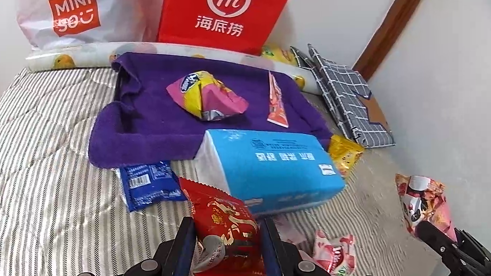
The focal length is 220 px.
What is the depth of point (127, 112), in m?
0.24
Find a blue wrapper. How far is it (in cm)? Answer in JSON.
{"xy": [149, 183], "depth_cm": 20.5}
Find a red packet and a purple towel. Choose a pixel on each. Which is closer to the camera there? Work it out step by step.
Red packet: at (226, 228), depth: about 10.4 cm
Purple towel: at (143, 127), depth: about 26.1 cm
Depths: 10.4 < 26.1
Answer: red packet
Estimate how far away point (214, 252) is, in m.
0.10
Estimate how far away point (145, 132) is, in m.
0.26
